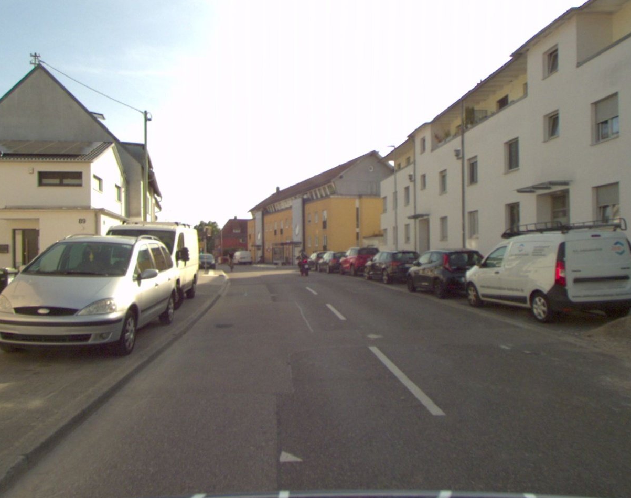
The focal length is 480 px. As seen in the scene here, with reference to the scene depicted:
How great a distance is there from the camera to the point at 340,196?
53095 mm

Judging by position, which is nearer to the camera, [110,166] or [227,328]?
[227,328]

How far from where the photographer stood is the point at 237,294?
18.1m

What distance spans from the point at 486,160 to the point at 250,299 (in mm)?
13873

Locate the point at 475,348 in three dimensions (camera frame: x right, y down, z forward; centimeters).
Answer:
(251, 159, 779)

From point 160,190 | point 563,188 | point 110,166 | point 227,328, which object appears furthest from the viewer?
point 160,190

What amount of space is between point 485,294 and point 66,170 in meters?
18.2

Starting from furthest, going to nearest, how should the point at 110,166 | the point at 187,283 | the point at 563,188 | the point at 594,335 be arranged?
the point at 110,166 → the point at 563,188 → the point at 187,283 → the point at 594,335

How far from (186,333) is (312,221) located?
49.2 m

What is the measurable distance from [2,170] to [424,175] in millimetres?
24455

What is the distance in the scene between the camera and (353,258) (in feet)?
85.3

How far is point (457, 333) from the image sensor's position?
924cm

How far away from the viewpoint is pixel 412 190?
34105mm

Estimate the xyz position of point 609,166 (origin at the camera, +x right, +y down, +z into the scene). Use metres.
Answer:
(9.02, -2.53, 15.48)

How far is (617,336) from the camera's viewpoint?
815 cm

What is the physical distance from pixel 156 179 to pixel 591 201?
82.4 feet

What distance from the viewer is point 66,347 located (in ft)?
18.6

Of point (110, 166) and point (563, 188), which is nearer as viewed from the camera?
point (563, 188)

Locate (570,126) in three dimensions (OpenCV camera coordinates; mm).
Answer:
(8764, -4257, 17289)

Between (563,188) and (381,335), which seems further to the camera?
(563,188)

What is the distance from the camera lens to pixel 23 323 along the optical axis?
566cm

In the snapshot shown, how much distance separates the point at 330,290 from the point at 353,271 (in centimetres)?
736

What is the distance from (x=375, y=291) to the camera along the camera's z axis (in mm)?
17718
